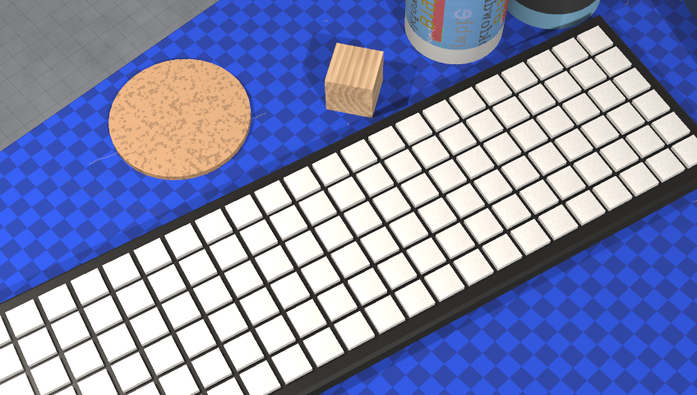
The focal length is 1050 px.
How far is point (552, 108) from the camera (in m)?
0.63
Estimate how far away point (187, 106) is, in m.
0.65
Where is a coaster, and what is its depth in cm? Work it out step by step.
Pixel: (180, 119)
Edge pixels: (112, 142), (246, 97)
Apparent size = √((246 - 112)² + (142 - 97)²) = 141 px
True size ≈ 8.7 cm
Distance from the camera = focal length · true size / apparent size = 1050 · 8.7 / 141 = 64.8 cm
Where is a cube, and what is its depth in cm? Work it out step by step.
Pixel: (353, 80)
Edge pixels: (347, 113), (360, 46)
Apparent size = √((360 - 347)² + (113 - 46)²) = 68 px
True size ≈ 4.1 cm
Distance from the camera = focal length · true size / apparent size = 1050 · 4.1 / 68 = 63.3 cm
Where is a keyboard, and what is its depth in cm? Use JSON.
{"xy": [366, 236], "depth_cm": 58.9}
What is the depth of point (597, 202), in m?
0.60
